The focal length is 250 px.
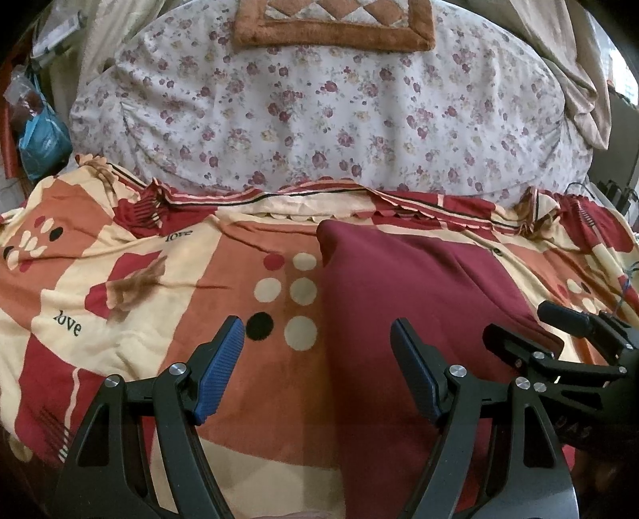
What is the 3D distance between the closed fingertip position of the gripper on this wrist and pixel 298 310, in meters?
0.108

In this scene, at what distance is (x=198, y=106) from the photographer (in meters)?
0.378

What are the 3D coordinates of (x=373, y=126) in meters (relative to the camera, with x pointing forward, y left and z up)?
(0.382, -0.102, 0.239)

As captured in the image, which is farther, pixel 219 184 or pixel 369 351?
pixel 219 184

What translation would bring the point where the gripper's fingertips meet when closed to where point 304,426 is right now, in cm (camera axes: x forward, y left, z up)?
(2.3, 0.9, -8.9)

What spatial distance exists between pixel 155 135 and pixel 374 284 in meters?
0.504

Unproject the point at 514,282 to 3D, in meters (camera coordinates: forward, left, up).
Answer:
(0.185, -0.196, -0.021)

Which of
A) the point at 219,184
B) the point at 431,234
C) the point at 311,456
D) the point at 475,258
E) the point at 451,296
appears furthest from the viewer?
the point at 219,184

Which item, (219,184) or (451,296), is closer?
(451,296)

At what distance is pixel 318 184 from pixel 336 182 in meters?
0.032

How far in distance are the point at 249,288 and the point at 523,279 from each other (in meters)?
0.391

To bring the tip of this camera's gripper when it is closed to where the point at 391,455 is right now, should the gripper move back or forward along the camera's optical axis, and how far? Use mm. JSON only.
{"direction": "back", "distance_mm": 33}

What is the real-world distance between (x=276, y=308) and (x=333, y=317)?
0.084 meters

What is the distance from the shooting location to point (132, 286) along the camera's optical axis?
0.803 ft

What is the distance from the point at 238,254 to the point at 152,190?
254 millimetres

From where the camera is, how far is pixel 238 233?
1.131 feet

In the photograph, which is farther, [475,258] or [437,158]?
[437,158]

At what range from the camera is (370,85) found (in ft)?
1.181

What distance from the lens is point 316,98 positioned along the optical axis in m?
0.365

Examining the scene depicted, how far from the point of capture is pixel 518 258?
0.311 metres

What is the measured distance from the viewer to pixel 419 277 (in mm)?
192

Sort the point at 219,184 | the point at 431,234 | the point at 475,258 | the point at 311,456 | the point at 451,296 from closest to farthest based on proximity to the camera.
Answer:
the point at 311,456 < the point at 451,296 < the point at 475,258 < the point at 431,234 < the point at 219,184

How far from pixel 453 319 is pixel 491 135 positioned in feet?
1.589

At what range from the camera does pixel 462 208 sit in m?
0.404

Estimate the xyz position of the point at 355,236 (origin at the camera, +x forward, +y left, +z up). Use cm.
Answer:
(22.7, -3.6, 2.4)

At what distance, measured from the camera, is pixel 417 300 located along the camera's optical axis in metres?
0.173

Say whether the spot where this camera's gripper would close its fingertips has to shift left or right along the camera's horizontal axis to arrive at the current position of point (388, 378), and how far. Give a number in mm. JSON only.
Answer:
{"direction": "right", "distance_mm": 42}
